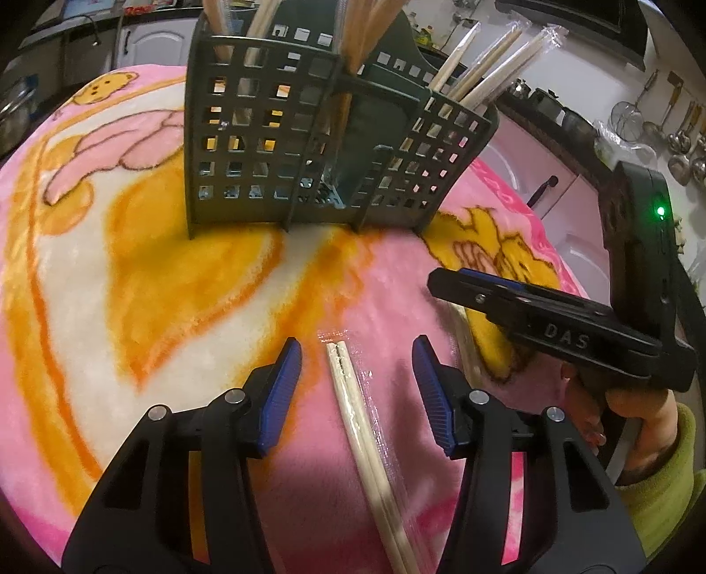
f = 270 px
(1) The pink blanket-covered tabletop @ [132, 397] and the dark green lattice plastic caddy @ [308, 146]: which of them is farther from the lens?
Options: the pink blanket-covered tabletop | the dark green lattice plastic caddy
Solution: the dark green lattice plastic caddy
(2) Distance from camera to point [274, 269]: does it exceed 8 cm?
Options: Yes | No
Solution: Yes
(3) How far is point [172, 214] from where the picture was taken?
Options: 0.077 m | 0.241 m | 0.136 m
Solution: 0.136 m
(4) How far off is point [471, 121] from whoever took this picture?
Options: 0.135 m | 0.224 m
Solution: 0.135 m
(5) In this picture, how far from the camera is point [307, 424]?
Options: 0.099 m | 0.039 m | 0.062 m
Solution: 0.099 m
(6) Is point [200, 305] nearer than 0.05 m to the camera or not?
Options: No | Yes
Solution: No
